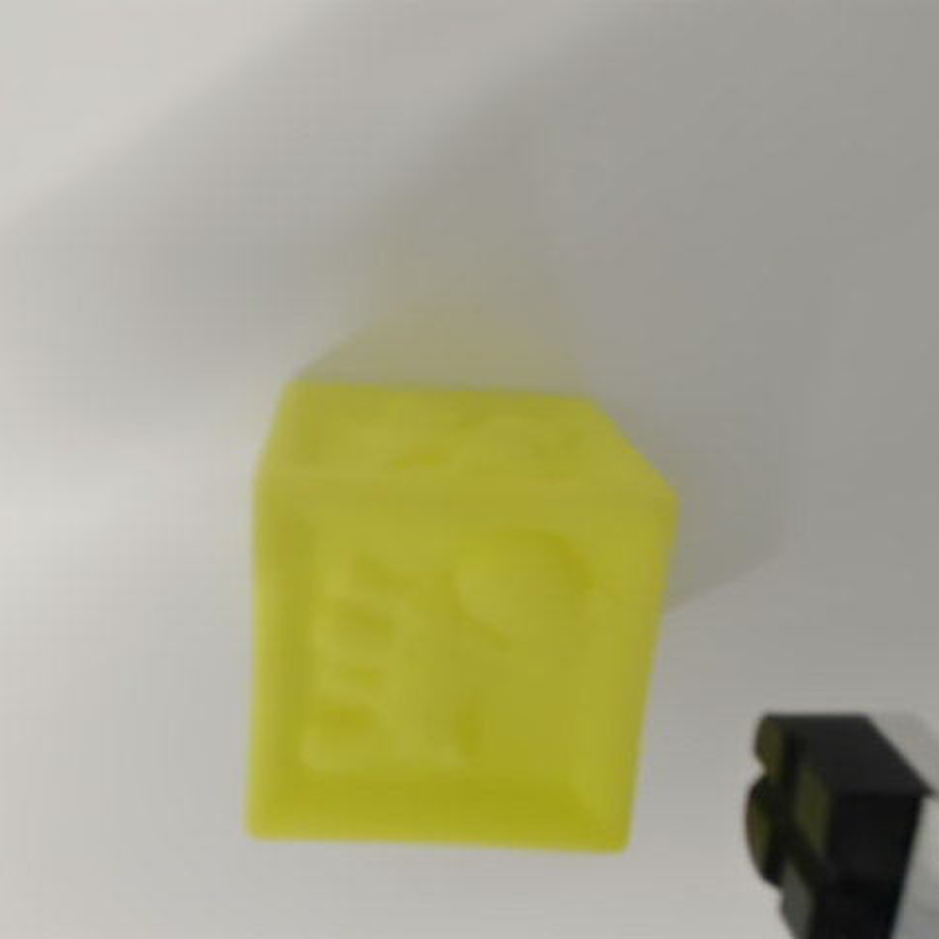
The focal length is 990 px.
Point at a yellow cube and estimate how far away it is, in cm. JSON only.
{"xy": [462, 546], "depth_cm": 12.5}
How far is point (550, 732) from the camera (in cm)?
13.3
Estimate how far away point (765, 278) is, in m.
0.17
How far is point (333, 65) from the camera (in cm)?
15.9
